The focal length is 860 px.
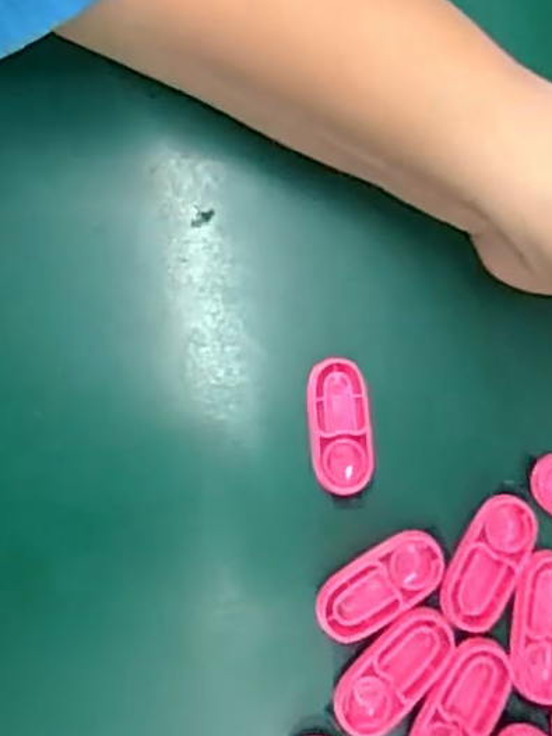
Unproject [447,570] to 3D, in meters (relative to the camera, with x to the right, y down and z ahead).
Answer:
(0.044, 0.049, 0.229)

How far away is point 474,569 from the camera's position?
0.751 ft

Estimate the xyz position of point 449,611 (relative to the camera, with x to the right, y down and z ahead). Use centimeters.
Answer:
(4.4, 5.9, 22.9)

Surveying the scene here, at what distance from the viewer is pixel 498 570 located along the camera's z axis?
228 millimetres

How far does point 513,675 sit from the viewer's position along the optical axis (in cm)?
22.6

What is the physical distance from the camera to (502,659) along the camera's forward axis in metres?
0.226

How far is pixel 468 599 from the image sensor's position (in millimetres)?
229

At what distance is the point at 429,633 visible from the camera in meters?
0.228

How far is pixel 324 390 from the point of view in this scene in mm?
233

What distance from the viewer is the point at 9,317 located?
0.334m

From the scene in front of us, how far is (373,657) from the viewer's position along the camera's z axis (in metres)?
0.227

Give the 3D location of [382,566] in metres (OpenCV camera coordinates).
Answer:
(0.027, 0.048, 0.228)
